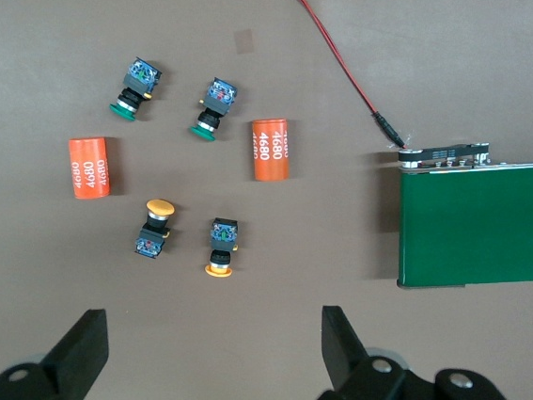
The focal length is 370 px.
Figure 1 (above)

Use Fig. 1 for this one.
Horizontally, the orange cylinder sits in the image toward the left.
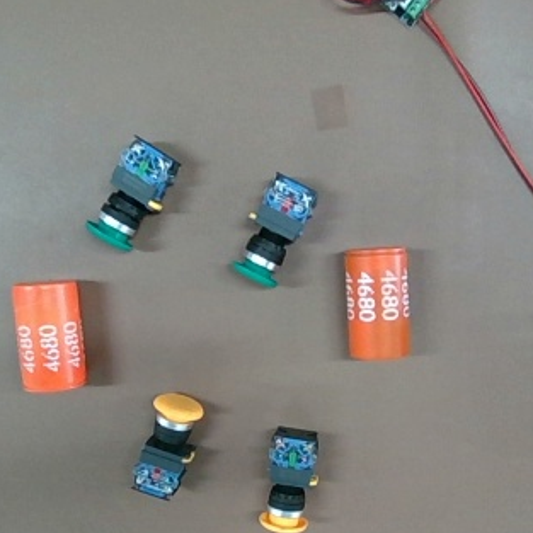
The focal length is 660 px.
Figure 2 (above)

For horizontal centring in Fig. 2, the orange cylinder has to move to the right.
